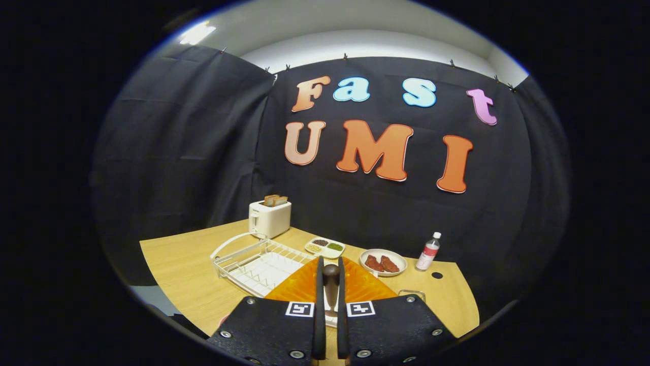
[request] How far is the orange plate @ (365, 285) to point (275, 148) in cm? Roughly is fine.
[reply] 110
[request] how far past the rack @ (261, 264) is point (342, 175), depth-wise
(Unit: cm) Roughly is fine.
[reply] 38
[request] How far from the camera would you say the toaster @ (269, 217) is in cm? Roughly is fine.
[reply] 63
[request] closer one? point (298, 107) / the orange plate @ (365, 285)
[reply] orange plate @ (365, 285)
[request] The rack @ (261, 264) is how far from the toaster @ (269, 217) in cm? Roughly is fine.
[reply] 23
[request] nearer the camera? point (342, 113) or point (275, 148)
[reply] point (342, 113)
